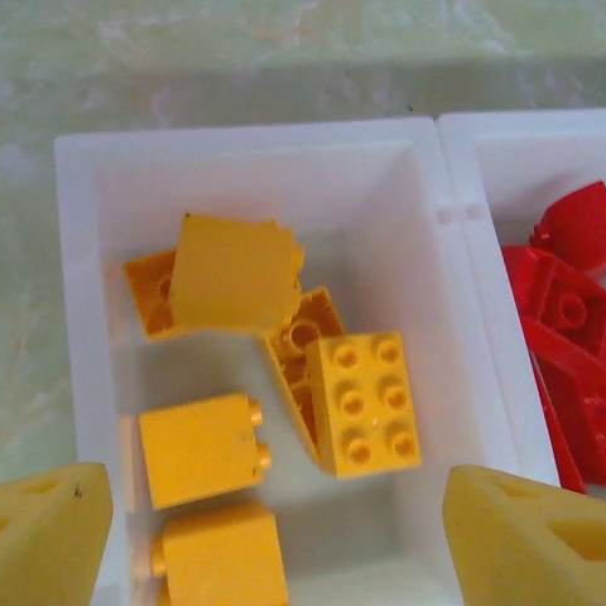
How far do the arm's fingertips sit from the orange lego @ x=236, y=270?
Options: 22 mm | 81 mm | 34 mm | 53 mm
81 mm

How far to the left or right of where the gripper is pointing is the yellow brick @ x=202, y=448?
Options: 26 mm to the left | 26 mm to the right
26 mm to the left

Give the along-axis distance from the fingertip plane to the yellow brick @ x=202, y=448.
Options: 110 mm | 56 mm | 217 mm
56 mm

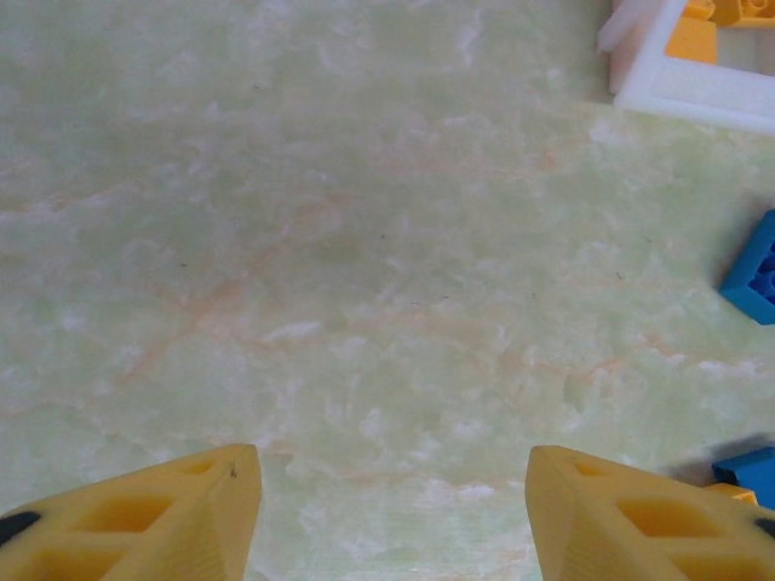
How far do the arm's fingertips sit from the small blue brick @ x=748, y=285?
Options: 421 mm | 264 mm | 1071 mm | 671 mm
264 mm

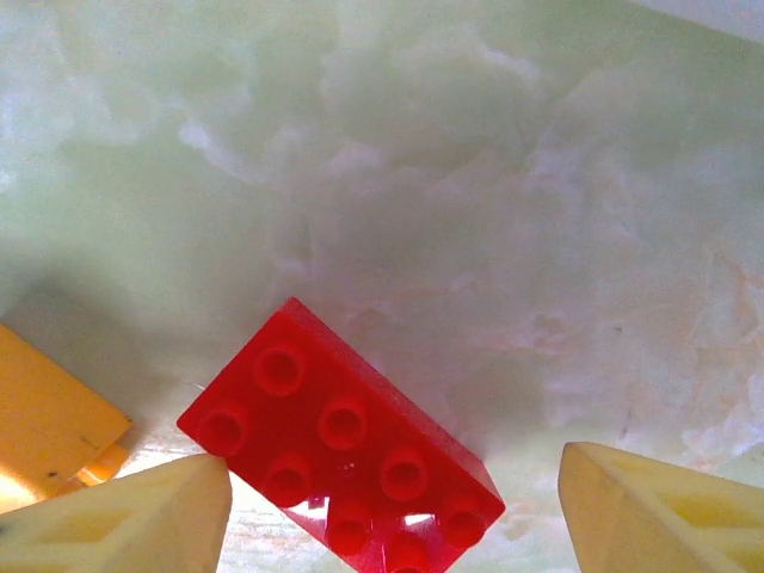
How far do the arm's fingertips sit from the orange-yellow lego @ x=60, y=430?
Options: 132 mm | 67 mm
67 mm

